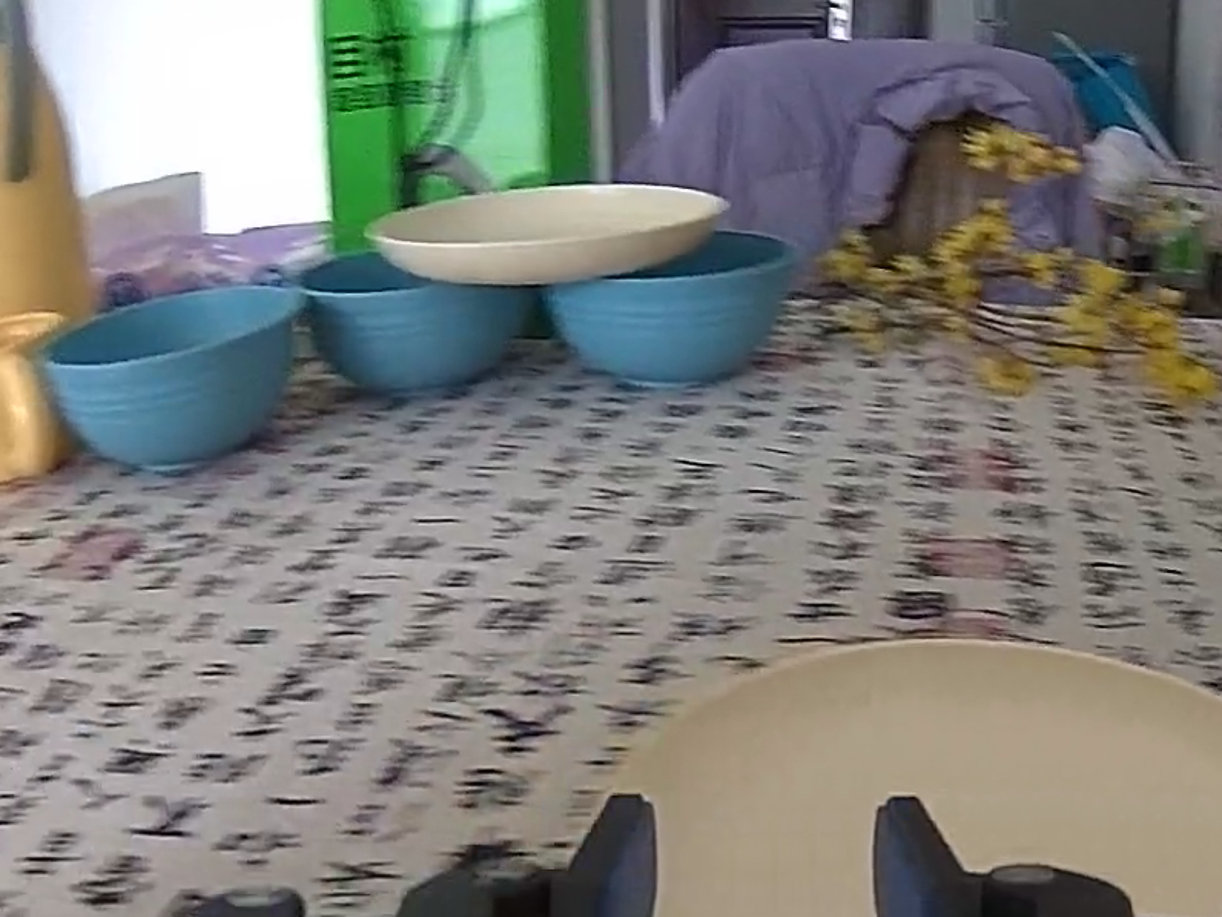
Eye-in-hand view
Measure longest side of the blue bowl at [690, 321]. Answer in cm. -> 12.1
depth of the blue bowl at [690, 321]
Answer in cm. -> 57.9
How far do you reckon the blue bowl at [690, 321] is from the green paper bag at [452, 49]? Answer in cm. -> 26.5
